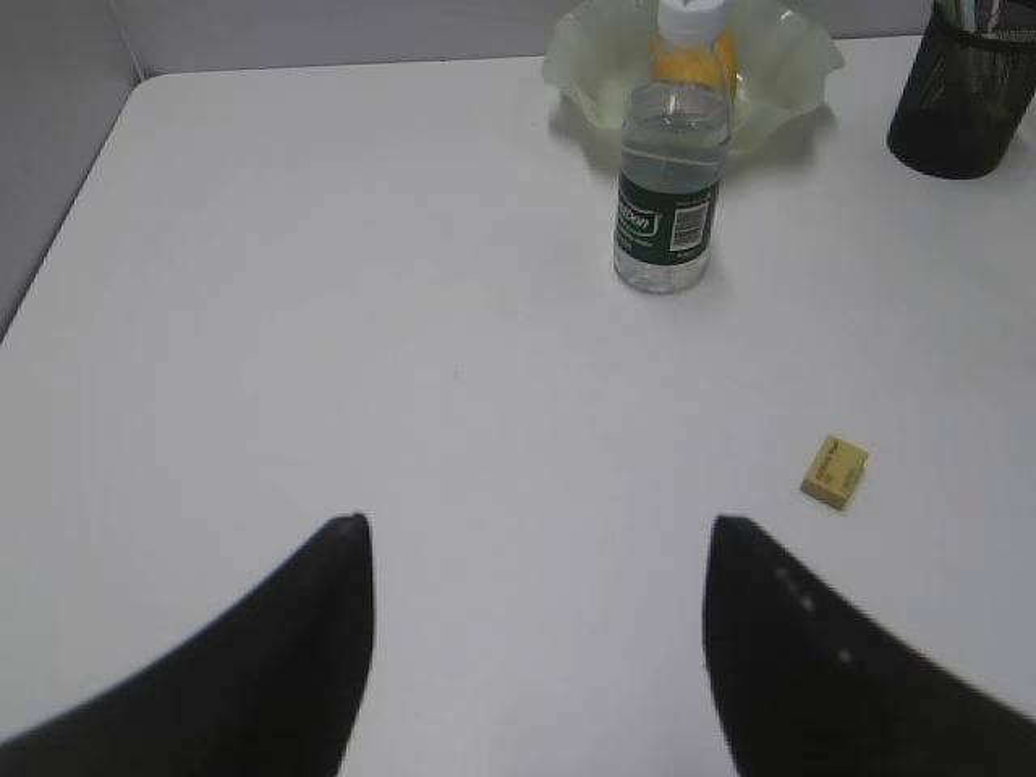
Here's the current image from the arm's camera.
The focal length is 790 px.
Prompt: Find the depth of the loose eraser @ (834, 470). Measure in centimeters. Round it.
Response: 39 cm

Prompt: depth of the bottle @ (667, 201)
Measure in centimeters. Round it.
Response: 44 cm

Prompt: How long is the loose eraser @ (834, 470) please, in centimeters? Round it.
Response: 3 cm

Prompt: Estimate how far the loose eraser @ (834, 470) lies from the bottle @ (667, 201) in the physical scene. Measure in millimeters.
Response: 166 mm

